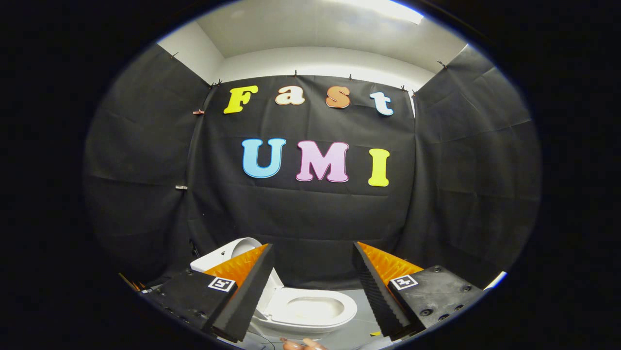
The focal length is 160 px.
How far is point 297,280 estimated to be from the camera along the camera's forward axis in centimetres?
101.3

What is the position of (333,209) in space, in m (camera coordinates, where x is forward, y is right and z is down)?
(1.036, 0.123, 0.216)

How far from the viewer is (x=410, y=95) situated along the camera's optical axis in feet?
4.131

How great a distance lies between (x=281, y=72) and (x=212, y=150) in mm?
1123

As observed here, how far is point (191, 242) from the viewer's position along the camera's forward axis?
0.942 m

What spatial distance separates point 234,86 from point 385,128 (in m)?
1.508

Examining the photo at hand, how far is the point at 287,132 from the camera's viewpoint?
1124mm

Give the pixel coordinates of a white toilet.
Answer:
[310, 311]

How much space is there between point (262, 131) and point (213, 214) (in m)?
0.826

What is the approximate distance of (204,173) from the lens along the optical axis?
1028 mm

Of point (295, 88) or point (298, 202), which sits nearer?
point (298, 202)

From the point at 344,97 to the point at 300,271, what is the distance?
1689 mm

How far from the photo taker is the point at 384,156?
1121mm

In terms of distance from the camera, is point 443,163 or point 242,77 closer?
point 443,163

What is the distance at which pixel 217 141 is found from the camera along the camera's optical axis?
1.052 metres

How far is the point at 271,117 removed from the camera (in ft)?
3.731

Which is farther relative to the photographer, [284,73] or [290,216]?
[284,73]

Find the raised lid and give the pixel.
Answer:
[270,287]

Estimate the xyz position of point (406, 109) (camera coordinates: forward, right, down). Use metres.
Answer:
(1.214, 0.896, -0.809)
